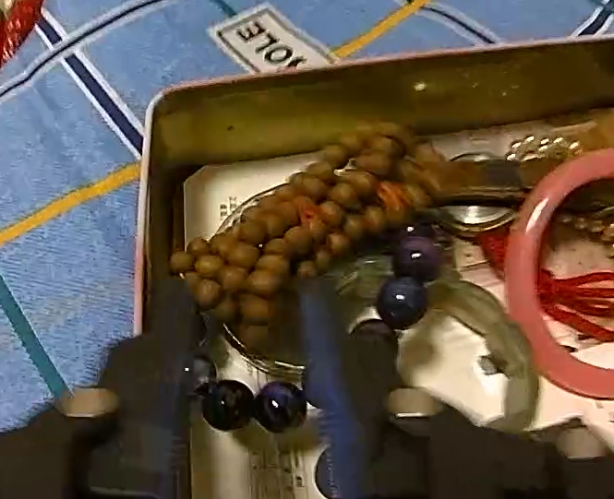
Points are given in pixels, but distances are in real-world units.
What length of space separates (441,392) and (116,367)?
10.5 centimetres

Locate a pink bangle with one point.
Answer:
(608,269)

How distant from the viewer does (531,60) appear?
189 millimetres

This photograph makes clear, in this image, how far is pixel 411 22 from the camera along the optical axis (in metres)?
0.259

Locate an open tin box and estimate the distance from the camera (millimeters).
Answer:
[424,76], 190 millimeters

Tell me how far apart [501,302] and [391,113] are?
80mm

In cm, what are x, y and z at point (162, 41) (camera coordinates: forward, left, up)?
(23.9, 6.5, 9.4)

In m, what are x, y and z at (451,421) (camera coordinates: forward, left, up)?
(0.081, -0.022, -0.026)

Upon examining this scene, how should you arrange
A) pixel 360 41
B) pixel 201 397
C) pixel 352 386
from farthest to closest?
pixel 360 41 → pixel 201 397 → pixel 352 386

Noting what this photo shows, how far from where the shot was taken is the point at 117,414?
0.265ft

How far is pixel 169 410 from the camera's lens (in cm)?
8.4

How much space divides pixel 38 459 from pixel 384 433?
0.049 meters

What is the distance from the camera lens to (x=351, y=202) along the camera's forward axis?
162 millimetres

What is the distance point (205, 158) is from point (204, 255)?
6.6 centimetres

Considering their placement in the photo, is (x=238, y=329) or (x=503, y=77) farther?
(x=503, y=77)

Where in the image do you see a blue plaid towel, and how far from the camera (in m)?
(54, 251), 0.189 m

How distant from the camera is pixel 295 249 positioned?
0.154 m

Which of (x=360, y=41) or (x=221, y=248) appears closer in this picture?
(x=221, y=248)

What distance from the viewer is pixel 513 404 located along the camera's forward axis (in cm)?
16.0

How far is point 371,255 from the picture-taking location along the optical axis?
16.3 cm
